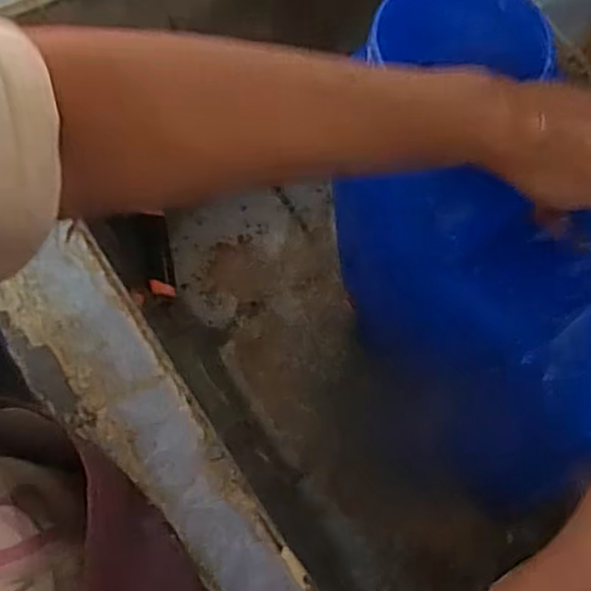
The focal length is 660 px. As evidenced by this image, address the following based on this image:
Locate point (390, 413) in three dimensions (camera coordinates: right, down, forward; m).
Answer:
(0.116, 0.143, 0.749)

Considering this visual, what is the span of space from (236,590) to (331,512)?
0.972 ft

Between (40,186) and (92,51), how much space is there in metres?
0.06

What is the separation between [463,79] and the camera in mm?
352

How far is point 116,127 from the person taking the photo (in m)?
0.31

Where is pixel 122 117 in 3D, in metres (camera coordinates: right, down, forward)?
(-0.067, -0.069, 0.305)

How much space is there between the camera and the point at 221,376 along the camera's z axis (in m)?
0.79

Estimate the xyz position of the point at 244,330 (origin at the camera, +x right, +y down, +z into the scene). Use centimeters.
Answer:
(-5.3, 5.0, 80.9)

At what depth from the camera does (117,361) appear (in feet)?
1.65

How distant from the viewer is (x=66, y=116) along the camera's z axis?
0.30 metres

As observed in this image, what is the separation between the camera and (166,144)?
12.24 inches

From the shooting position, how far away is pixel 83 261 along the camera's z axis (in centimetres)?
54.4

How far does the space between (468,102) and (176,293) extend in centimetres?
54.7

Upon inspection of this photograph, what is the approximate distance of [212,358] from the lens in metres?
0.80

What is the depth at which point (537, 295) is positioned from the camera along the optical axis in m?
0.41
